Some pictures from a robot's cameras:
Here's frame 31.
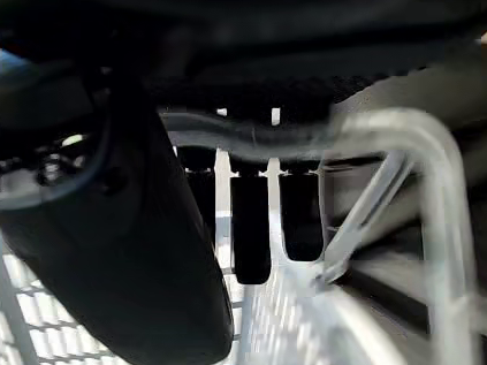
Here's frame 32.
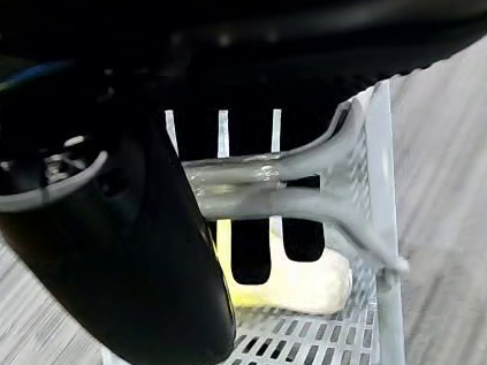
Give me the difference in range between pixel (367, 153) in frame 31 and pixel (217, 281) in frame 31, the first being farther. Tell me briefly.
Around 55 millimetres deeper.

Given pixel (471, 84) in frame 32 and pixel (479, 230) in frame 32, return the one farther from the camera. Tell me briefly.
I'd go with pixel (471, 84) in frame 32.

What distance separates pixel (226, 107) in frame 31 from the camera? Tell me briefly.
Depth: 89 millimetres.

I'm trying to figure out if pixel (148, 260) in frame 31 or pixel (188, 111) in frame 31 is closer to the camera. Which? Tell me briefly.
Going with pixel (148, 260) in frame 31.

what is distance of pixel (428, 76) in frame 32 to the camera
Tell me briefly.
I'd estimate 863 millimetres.

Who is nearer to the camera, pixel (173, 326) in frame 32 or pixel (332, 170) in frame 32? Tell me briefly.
Pixel (173, 326) in frame 32 is nearer.

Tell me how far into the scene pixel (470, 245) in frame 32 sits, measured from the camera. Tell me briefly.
Roughly 610 millimetres from the viewpoint.

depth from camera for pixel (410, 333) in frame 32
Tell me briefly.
Somewhere near 548 millimetres.

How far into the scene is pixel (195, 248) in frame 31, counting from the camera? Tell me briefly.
I'd say 66 millimetres.

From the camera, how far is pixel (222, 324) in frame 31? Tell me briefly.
81 millimetres or so.

